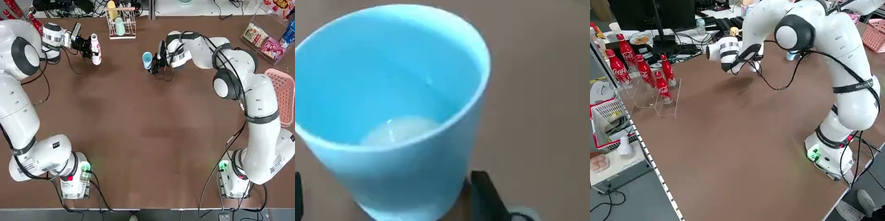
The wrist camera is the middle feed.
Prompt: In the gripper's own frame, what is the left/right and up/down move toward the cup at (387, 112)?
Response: 0.2 centimeters left, 2.5 centimeters up.

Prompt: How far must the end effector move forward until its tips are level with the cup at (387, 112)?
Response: Approx. 2.4 centimeters.

